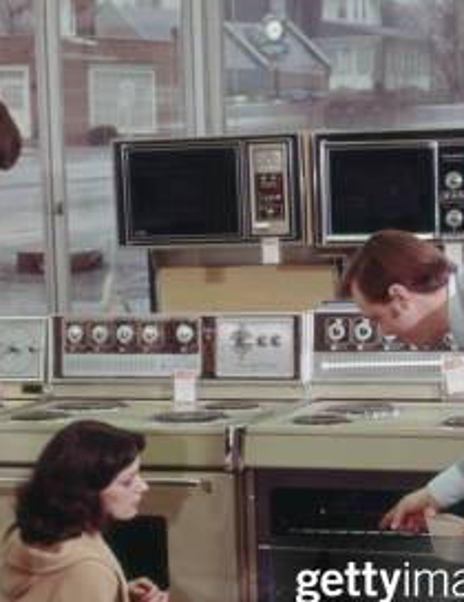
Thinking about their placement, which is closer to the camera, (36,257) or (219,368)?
(219,368)

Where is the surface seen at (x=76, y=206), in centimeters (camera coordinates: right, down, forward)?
(-64, -38, 706)

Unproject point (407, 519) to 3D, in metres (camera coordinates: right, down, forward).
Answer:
(0.37, 0.46, 3.61)

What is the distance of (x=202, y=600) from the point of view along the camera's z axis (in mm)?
4135

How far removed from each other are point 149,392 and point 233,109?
3.60 metres

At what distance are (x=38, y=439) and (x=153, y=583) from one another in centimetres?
45

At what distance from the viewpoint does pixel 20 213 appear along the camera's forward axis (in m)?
6.84

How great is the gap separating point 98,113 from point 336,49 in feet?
4.04

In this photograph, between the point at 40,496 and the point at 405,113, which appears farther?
the point at 405,113

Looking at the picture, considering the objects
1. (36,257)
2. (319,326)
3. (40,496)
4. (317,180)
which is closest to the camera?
(40,496)

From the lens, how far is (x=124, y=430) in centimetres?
416

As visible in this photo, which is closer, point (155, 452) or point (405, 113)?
point (155, 452)

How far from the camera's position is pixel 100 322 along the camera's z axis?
4.81 meters

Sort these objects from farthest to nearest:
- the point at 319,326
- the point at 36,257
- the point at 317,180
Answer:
the point at 36,257 > the point at 317,180 > the point at 319,326

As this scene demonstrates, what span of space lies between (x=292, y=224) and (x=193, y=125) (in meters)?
2.37

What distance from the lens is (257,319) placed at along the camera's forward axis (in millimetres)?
4660

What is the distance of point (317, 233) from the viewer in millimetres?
5770

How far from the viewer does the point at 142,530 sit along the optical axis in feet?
14.1

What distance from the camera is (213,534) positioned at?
412 centimetres

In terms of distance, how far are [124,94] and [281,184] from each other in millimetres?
1953

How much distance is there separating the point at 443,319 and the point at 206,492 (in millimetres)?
979

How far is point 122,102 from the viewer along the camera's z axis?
754cm

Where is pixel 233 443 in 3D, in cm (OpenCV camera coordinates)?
(0, 34, 405)
